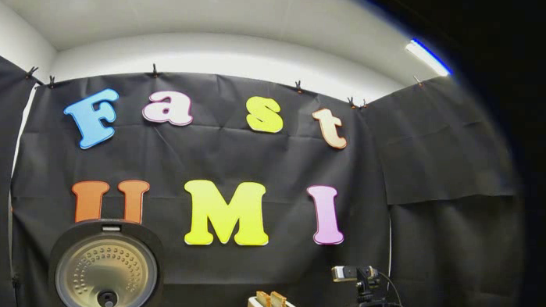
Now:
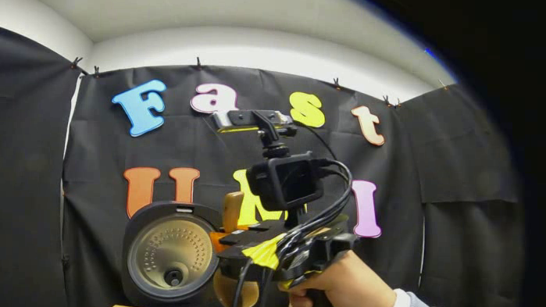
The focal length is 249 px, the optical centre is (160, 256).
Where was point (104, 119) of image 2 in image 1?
[55, 131]
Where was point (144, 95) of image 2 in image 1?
[96, 105]
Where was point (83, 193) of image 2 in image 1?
[31, 209]
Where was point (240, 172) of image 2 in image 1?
[192, 182]
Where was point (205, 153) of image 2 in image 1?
[155, 164]
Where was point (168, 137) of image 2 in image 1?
[118, 148]
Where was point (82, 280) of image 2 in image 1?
[33, 299]
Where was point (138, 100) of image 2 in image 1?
[90, 110]
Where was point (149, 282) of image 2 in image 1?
[82, 304]
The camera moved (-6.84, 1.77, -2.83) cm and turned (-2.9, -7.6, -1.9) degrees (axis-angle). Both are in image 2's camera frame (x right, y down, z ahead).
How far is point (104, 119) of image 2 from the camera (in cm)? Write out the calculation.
Same point in image 1: (55, 131)
Lens distortion: too large to triangulate
Depth by eye ≈ 95.5 cm
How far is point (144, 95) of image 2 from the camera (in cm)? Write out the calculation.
Same point in image 1: (96, 105)
Lens distortion: too large to triangulate
Depth by eye ≈ 93.2 cm
